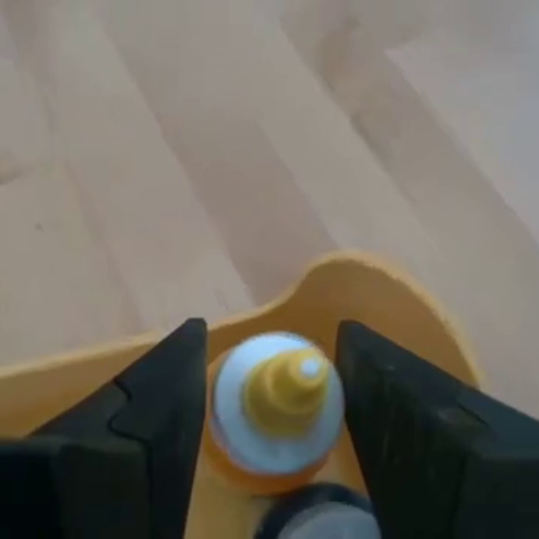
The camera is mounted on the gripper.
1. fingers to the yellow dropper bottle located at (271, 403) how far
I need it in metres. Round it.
About 0.02 m straight-line.
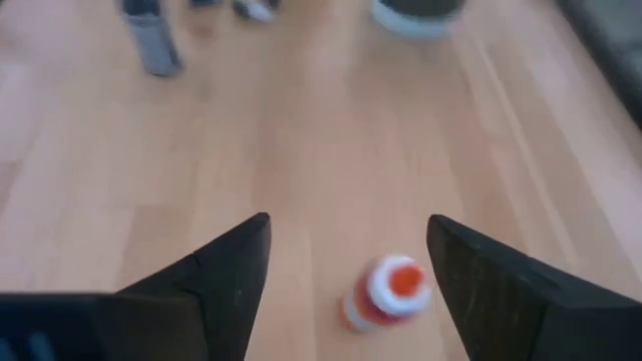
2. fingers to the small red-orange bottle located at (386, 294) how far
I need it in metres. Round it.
About 0.07 m straight-line.
